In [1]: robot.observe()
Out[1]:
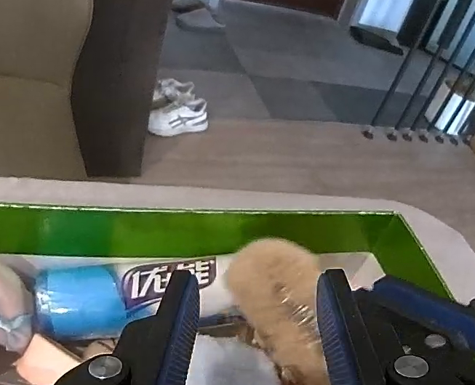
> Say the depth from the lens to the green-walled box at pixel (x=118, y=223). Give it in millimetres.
204mm
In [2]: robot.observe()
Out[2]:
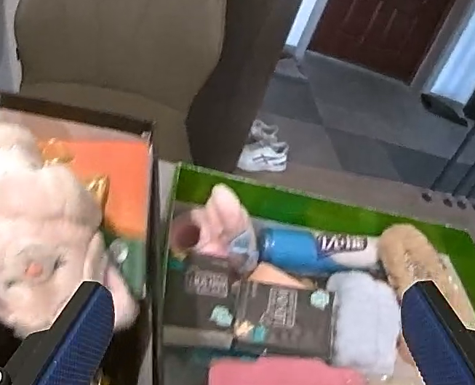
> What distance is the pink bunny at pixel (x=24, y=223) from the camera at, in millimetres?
156mm
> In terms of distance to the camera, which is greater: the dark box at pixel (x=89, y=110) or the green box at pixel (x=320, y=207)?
the green box
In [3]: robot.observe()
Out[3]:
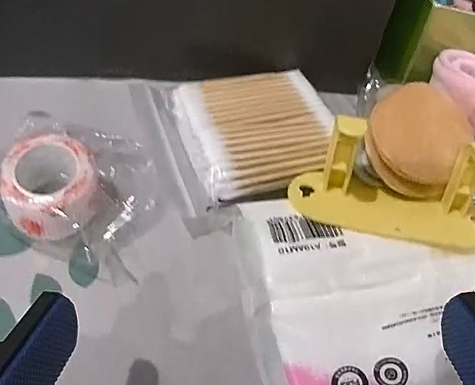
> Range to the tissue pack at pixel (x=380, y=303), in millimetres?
156mm
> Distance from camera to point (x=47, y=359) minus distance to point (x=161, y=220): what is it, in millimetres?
-97mm
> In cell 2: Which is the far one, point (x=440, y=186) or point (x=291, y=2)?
point (x=440, y=186)
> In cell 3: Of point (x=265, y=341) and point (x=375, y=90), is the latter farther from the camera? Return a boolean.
true
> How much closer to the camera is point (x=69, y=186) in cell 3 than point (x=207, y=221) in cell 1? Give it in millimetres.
53mm
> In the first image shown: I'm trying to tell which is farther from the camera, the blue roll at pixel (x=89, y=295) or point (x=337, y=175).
point (x=337, y=175)
